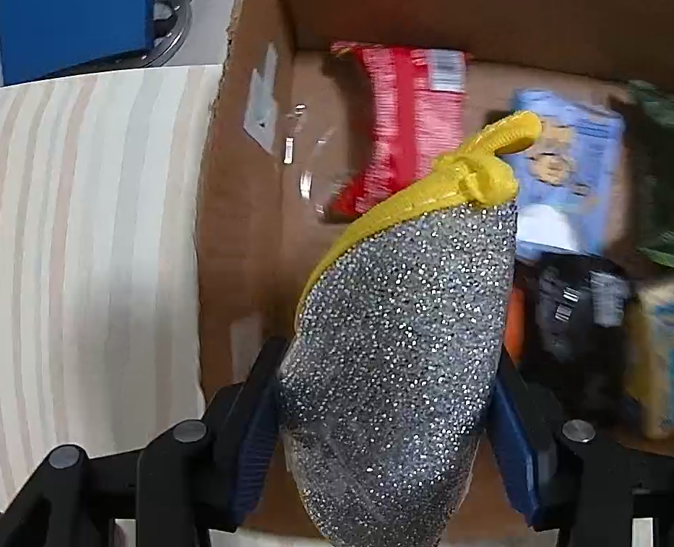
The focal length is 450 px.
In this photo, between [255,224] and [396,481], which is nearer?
[396,481]

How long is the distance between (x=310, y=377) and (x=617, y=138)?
0.203 metres

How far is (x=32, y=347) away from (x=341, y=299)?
0.886 ft

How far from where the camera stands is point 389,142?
19.8 cm

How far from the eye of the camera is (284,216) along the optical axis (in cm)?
23.2

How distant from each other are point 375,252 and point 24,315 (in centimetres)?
28.1

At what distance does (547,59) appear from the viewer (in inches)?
8.38

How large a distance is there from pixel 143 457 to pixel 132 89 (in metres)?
0.252

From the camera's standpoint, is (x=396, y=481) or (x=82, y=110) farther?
(x=82, y=110)

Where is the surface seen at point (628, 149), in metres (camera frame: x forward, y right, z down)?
(0.221, 0.176, -0.072)

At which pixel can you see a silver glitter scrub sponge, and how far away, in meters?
(404, 361), 0.090 meters

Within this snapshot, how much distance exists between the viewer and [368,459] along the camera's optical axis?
93mm

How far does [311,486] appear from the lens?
4.01 inches

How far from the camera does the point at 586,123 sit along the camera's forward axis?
196 millimetres

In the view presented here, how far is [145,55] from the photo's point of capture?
20.39 inches

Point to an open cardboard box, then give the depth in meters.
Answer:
(248, 144), 0.176 meters

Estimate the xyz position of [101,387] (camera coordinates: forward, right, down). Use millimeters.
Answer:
(251, -150, 75)

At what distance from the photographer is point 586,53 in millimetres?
200

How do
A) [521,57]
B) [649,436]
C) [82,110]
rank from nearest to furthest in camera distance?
[649,436], [521,57], [82,110]
